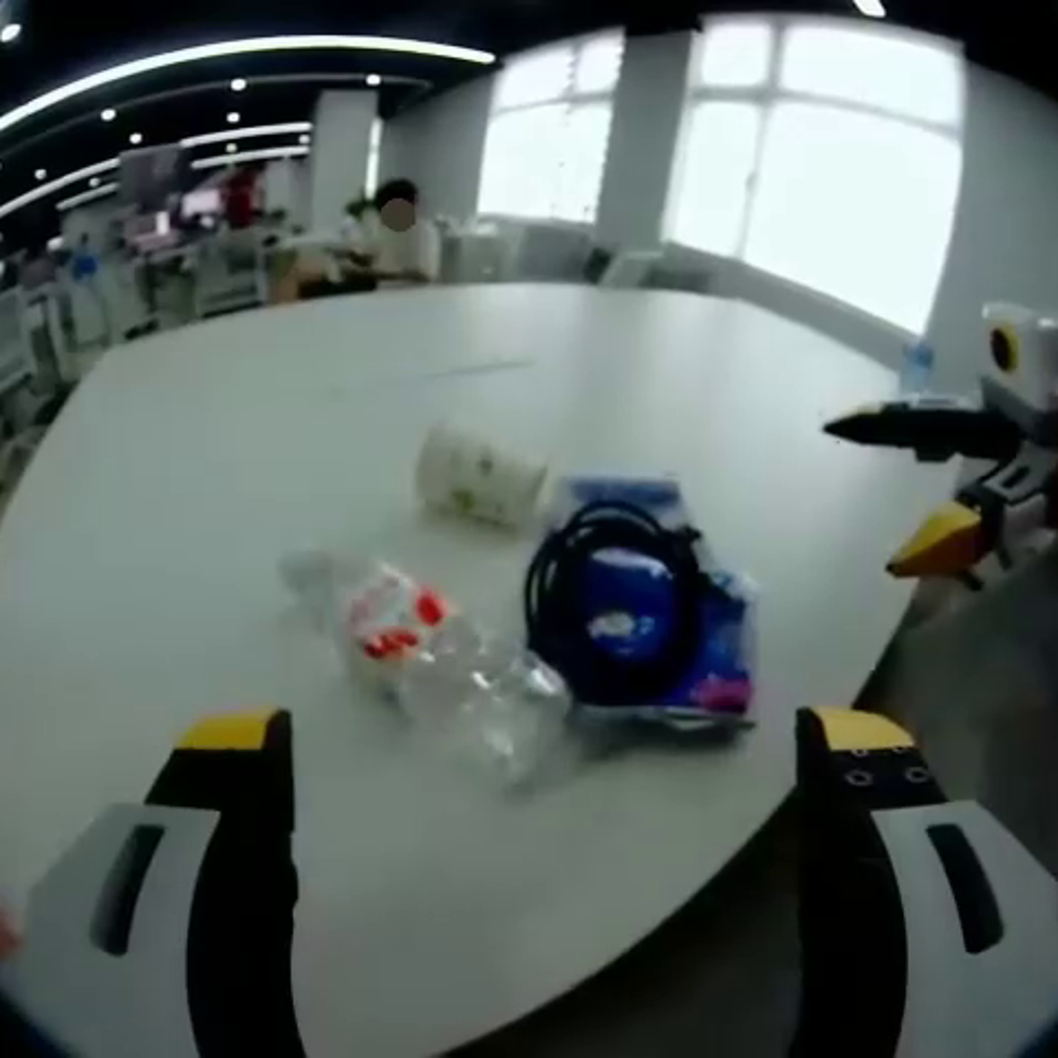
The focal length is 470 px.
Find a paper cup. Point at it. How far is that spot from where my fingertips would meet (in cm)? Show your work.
Where the fingertips would meet: at (532, 698), depth ≈ 12.4 cm
Paper cup: at (466, 474), depth ≈ 32.0 cm
Ahead = object depth - fingertip depth = 32.0 - 12.4 = 19.6 cm
Right of the fingertips ≈ -4.9 cm
Down from the fingertips ≈ -8.0 cm
Distance = √(ahead² + right² + down²) = √(19.6² + (-4.9)² + (-8.0)²) = 21.7 cm
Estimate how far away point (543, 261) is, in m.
2.486
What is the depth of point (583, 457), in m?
0.449
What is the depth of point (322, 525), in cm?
32.2
